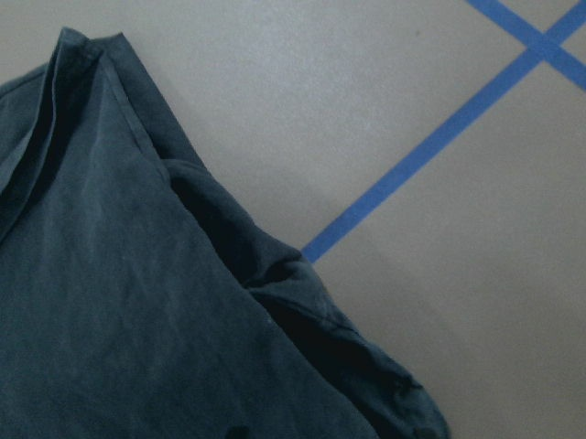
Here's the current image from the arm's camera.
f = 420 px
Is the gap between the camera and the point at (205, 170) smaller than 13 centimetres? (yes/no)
No.
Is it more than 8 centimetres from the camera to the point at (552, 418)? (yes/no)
Yes.
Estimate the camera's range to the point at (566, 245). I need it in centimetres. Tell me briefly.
About 19.1 centimetres from the camera.
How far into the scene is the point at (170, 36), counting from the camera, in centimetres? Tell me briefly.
27.7 centimetres, roughly.
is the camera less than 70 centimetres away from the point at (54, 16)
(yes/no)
Yes.
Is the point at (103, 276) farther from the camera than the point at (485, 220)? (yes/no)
Yes.
